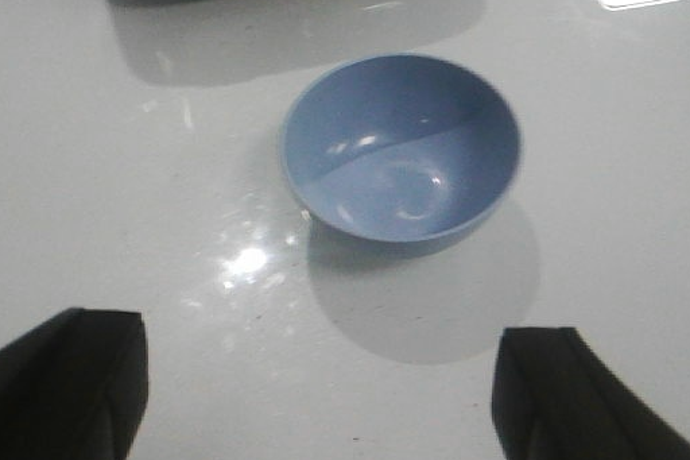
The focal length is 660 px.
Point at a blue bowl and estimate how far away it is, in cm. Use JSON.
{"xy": [402, 147], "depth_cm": 42.7}
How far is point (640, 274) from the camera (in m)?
0.376
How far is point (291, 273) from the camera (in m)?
0.389
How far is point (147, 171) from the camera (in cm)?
43.7
